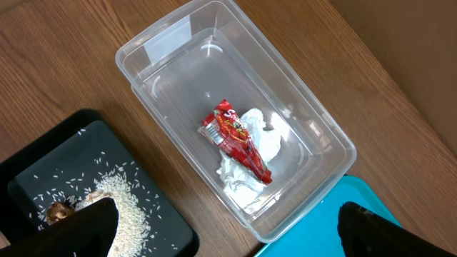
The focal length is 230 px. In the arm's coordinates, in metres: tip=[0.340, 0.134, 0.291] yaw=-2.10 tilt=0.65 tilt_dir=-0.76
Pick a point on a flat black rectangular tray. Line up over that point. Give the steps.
Flat black rectangular tray: at (49, 160)
Spot straight below the gripper: (197, 180)
Offset right in the picture ≈ -0.228 m
Offset up in the picture ≈ 0.027 m
Picture right, in the arm's axes = (cos(yaw), sin(yaw)) = (cos(-2.10), sin(-2.10)) = (-0.505, -0.863)
Picture up, in the arm's axes = (-sin(yaw), cos(yaw)) = (0.863, -0.505)
Move = offset right × picture right + offset up × picture up = -0.228 × (-0.505, -0.863) + 0.027 × (0.863, -0.505) = (0.138, 0.183) m
Goal = tip + move = (0.340, 0.134) + (0.138, 0.183) = (0.478, 0.317) m
Distance to move = √(0.138² + 0.183²) = 0.229 m
Lined up to begin with (within 0.02 m)? 0.229 ≥ 0.02, so no
